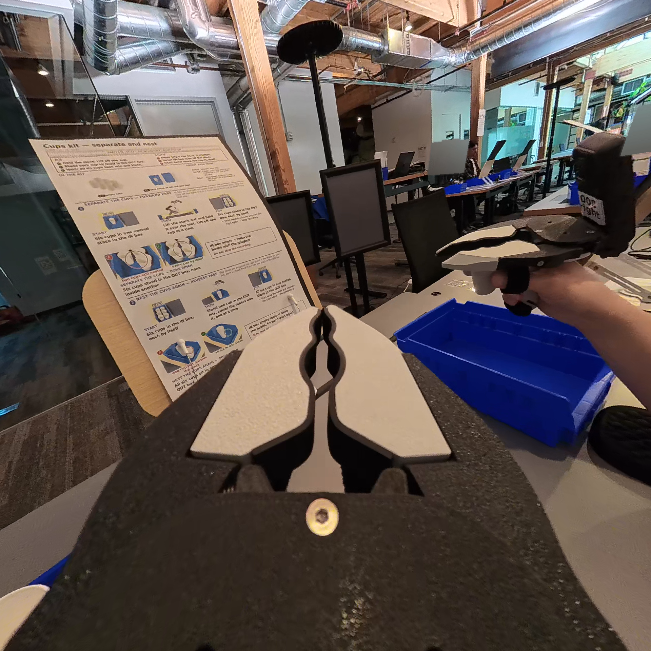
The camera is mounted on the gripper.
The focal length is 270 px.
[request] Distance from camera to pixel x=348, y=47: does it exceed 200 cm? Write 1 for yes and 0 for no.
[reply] 1
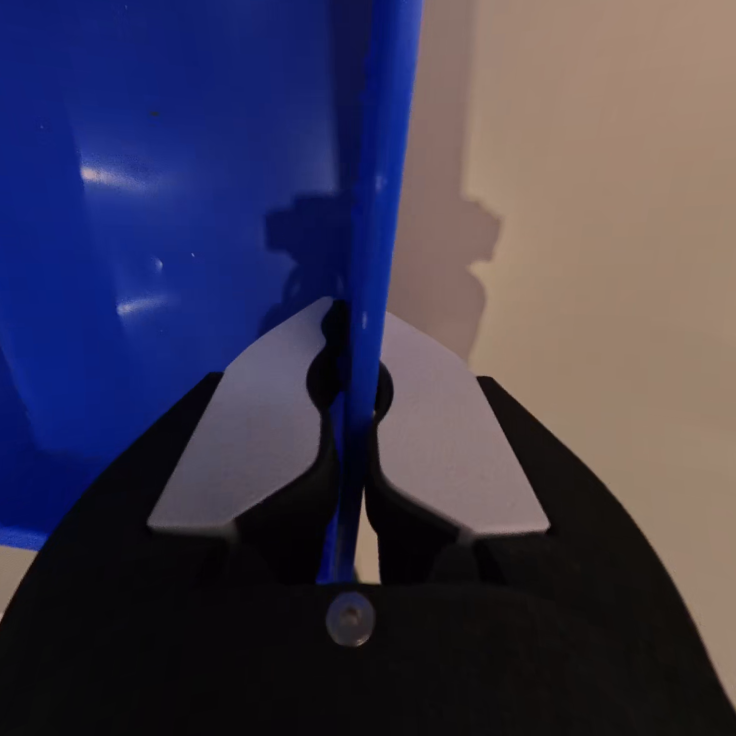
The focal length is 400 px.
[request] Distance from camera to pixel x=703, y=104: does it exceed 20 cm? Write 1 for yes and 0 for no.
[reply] 0
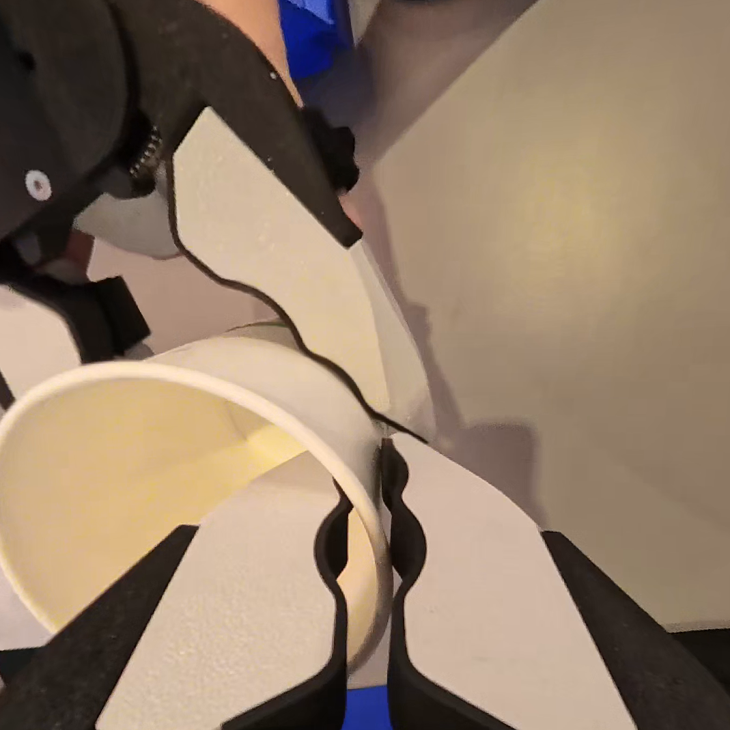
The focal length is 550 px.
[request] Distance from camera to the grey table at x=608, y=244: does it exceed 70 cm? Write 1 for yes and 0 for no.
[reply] 0
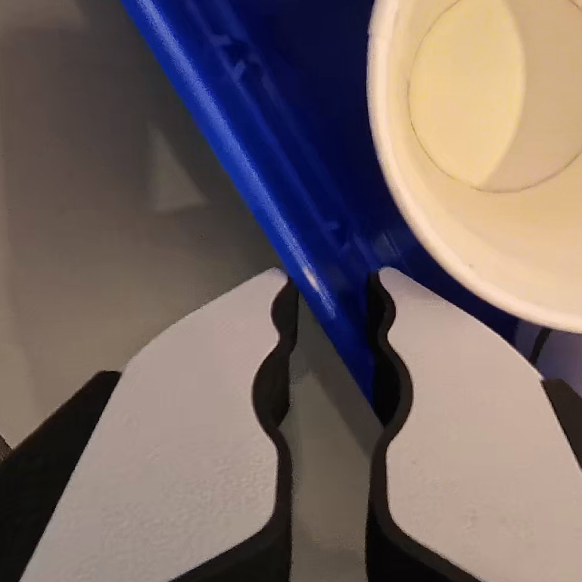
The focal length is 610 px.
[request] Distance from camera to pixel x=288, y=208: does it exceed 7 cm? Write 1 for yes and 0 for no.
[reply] 1
